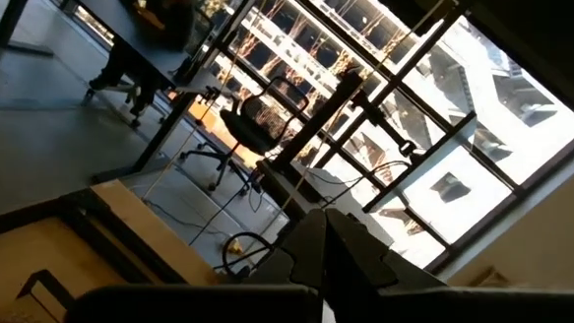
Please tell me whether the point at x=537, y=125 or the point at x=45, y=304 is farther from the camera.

the point at x=537, y=125

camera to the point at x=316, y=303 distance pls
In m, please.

0.04 m

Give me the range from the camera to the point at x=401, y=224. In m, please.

3.45 m

